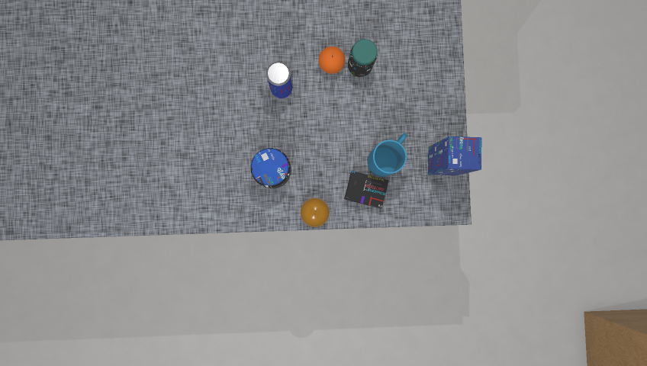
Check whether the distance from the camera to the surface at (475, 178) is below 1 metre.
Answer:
no
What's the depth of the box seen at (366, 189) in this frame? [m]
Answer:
1.21 metres
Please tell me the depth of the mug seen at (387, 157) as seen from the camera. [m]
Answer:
1.24 metres
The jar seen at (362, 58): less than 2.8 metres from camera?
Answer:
yes
